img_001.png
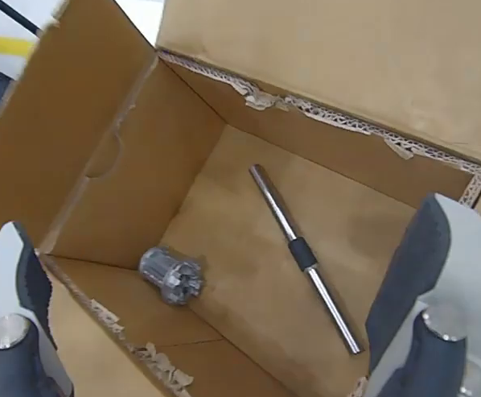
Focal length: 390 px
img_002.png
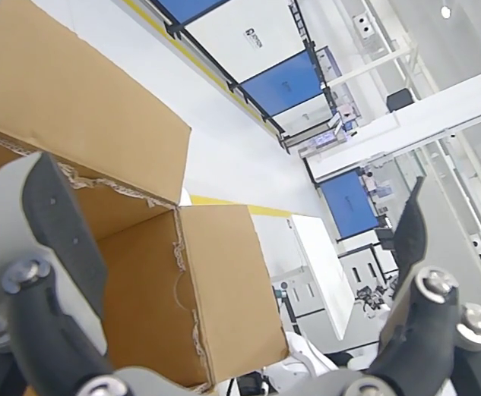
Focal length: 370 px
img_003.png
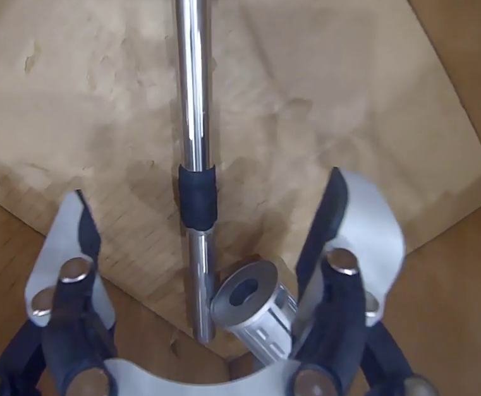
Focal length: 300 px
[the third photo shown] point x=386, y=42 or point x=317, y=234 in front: Point x=317, y=234.
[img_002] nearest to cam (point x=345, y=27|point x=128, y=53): Point x=128, y=53.
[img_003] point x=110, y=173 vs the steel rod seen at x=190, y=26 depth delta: 4.6 cm.
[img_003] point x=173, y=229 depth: 18.3 cm.
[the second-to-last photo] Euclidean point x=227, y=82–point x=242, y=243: 397.2 cm.
